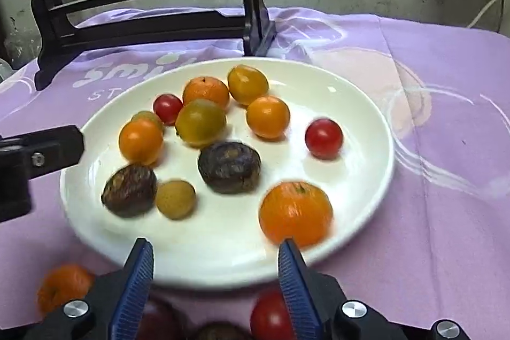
> Hey, the place where the white plate at (349, 174) is: how would the small yellow fruit at (176, 199) have to move to get there, in the camera's left/right, up/down and forward/back? Report lengths in cm. Use signs: + is left and down and forward.
[-12.2, -1.6, 0.9]
> which way does the red tomato at (271, 318) need to move to get to the small yellow fruit at (176, 199)? left or right?
left
> Assess: is the small yellow fruit at (176, 199) too wide for a finger spread of 6.1 cm?
no
> With respect to the picture, does the red tomato at (271, 318) head down or up to reach the white plate at (349, 174)?
up
